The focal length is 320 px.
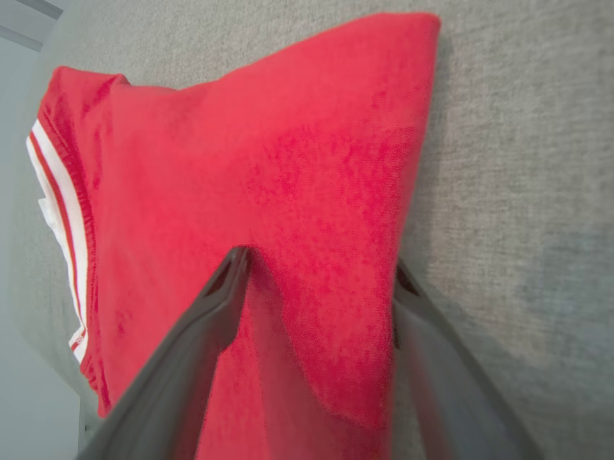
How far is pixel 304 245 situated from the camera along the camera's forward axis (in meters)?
0.10

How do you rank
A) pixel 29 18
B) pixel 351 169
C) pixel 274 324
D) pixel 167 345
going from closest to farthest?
pixel 167 345, pixel 351 169, pixel 274 324, pixel 29 18

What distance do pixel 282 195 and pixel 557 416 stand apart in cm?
9.2

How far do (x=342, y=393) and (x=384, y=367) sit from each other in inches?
0.70

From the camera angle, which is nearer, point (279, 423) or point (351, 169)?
point (351, 169)

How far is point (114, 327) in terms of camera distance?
0.546 feet

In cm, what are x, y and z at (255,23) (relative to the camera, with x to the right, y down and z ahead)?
(-2.3, -9.1, 13.5)

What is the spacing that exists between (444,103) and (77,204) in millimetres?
187

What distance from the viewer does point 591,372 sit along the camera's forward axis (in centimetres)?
7.2

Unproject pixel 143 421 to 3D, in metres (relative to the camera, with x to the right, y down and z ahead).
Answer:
(-0.029, 0.034, 0.055)

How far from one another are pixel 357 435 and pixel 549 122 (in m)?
0.10

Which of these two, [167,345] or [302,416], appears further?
[302,416]

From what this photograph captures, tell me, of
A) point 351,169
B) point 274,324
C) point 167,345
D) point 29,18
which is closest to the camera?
point 167,345

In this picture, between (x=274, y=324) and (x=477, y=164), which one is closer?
(x=477, y=164)

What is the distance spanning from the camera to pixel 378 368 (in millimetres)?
89

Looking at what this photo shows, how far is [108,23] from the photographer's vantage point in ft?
0.76

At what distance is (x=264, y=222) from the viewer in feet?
0.35

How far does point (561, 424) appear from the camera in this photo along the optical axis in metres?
0.07

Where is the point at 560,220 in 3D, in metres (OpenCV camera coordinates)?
(0.061, -0.002, 0.076)

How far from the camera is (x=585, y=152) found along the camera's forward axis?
73mm

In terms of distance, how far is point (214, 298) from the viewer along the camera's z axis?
8.1 cm
